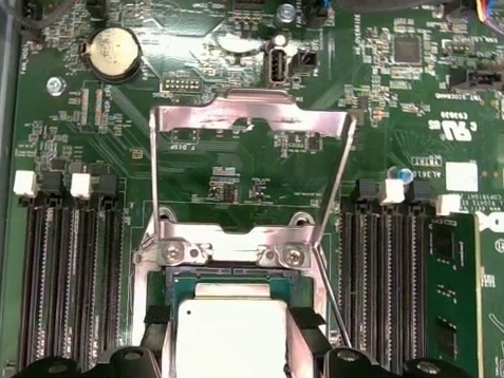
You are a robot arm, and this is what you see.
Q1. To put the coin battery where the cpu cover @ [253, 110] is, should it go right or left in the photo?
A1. right

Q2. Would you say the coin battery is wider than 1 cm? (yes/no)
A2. yes

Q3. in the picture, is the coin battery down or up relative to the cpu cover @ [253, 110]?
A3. up

